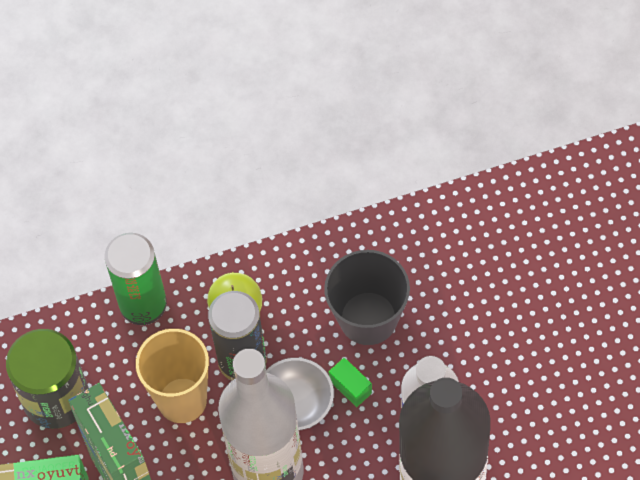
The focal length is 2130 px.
In the depth comparison of the point at 338,294 and the point at 69,287, the closer one is the point at 338,294.
Taking the bottle @ 260,423 as the reference, the point at 104,281 is farther away by 1.21 metres.
The block @ 350,382 has a depth from the camera of 2.28 metres.
Measured from the camera, the point at 102,274 sits behind the cup @ 175,373 by 0.98 metres.
The can @ 136,278 has a depth from the camera of 2.24 metres.
From the lens, the point at 444,425 is about 1.99 metres away.
The point at 219,305 lies at roughly 2.21 metres from the camera.
